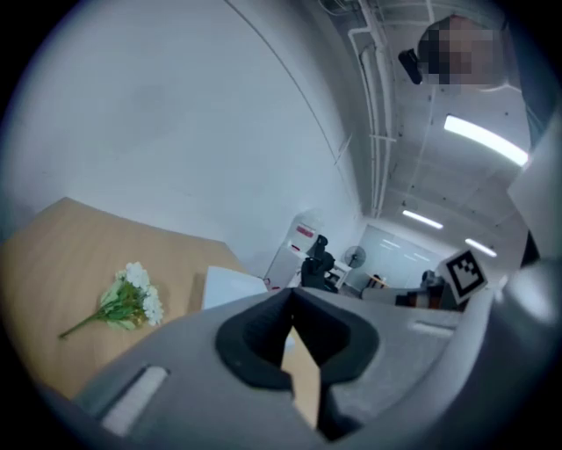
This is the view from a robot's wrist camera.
In camera coordinates, the spot at pixel <320, 199> has a depth of 173.4 centimeters.
The depth of the spot at pixel <360, 188> is 314.6 centimeters.
From the lens, the spot at pixel <270, 211> is about 113.7 centimeters away.
The spot at pixel <320, 278> sits 102.6 centimeters from the camera.
